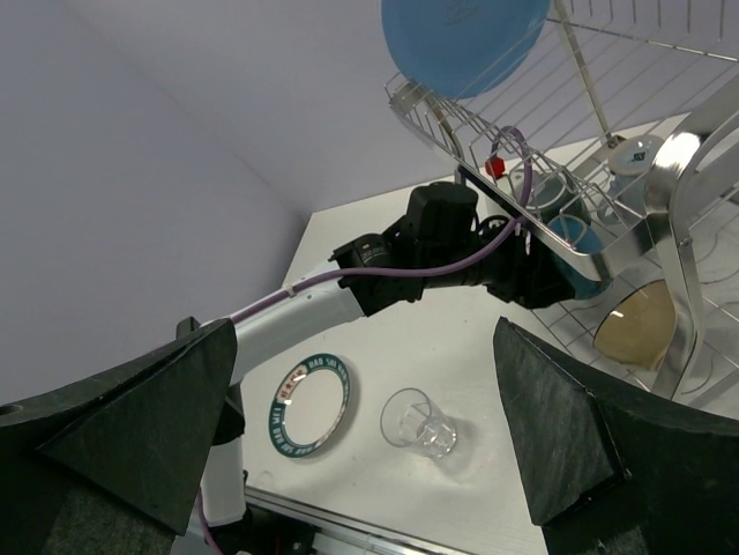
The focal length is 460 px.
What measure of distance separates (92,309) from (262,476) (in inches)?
17.70

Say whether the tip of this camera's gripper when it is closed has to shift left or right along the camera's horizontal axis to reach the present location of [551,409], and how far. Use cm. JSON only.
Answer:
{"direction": "right", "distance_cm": 4.3}

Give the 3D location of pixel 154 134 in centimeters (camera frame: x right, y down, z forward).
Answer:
(-49.4, -30.9, 99.0)

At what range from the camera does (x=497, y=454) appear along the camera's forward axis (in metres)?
0.616

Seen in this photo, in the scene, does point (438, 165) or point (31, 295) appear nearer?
point (31, 295)

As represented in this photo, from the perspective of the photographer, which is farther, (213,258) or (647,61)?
(213,258)

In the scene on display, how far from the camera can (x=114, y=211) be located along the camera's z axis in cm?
90.4

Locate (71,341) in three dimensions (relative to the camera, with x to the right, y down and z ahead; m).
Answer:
(-0.559, 0.120, 0.815)

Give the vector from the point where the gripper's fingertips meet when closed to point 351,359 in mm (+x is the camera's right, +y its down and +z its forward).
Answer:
(-47, 142, 729)

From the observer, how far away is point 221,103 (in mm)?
1011

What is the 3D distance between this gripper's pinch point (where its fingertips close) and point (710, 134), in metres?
0.205

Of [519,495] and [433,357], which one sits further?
[433,357]

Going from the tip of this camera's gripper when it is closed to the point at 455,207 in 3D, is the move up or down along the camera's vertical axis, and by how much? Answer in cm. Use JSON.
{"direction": "up", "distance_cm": 8.8}

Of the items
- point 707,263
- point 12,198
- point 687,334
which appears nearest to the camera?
point 687,334

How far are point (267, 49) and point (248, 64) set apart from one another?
62 millimetres

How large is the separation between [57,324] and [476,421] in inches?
29.11

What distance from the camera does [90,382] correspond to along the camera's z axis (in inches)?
3.64

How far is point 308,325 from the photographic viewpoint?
498mm

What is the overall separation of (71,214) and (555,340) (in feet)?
2.868

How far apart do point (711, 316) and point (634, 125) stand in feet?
1.328

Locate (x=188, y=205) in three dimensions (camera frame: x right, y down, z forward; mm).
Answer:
(-436, -161, 1035)

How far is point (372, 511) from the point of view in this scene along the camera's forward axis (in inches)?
26.66

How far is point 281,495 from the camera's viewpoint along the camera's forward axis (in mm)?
796

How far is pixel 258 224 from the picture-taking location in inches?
46.65

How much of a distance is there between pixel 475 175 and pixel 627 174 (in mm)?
294

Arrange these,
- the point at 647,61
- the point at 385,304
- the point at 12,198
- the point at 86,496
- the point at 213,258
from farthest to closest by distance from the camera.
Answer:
the point at 213,258 → the point at 12,198 → the point at 647,61 → the point at 385,304 → the point at 86,496

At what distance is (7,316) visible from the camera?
0.746m
